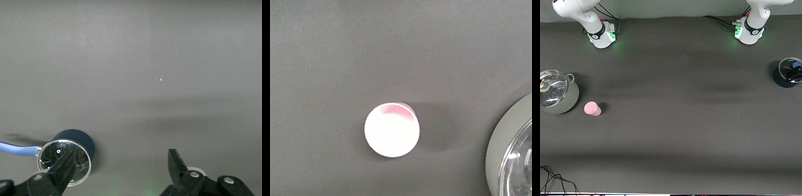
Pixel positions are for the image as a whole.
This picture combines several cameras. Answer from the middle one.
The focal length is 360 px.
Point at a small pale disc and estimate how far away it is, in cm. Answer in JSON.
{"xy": [391, 129], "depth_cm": 52.4}
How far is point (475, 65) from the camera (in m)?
0.557
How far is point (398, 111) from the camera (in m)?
0.517
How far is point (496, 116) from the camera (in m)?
0.574
